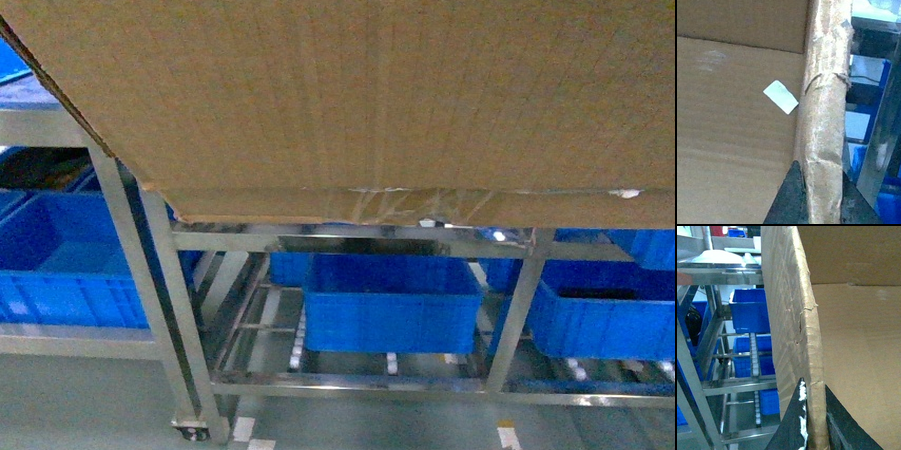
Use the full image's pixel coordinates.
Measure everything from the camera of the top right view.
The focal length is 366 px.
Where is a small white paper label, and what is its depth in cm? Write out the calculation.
Pixel: (780, 96)
Edges: (769, 85), (794, 109)
Apparent span = sqrt((794 - 769)^2 + (109 - 85)^2) = 35 px
Actual span ≈ 3.0 cm
Distance = focal length * actual span / apparent span = 366 * 3.0 / 35 = 31.4 cm
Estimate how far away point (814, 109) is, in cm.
8.5
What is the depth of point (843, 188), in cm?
8.1
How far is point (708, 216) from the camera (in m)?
0.255
